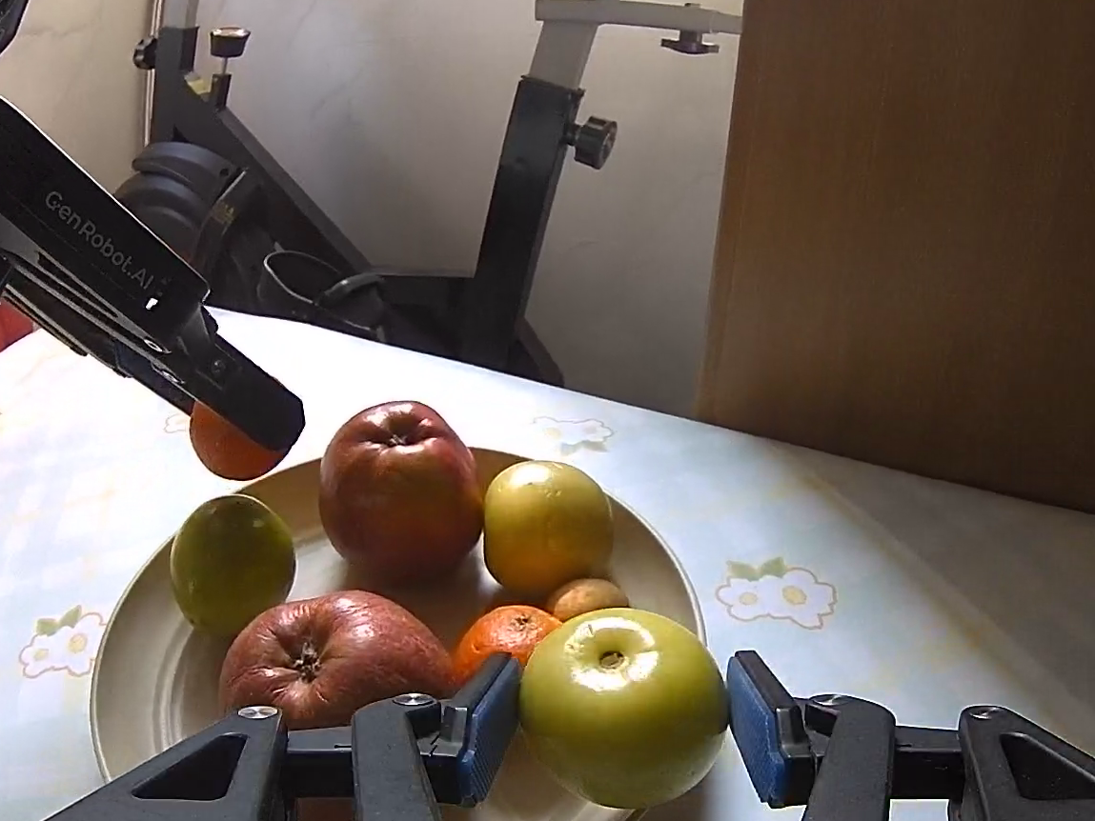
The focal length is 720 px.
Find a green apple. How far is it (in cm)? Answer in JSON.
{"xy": [621, 697], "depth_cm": 12.4}
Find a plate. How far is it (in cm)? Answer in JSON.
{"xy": [156, 667], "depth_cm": 19.6}
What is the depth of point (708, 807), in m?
0.191
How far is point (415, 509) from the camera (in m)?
0.219
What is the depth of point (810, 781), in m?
0.094
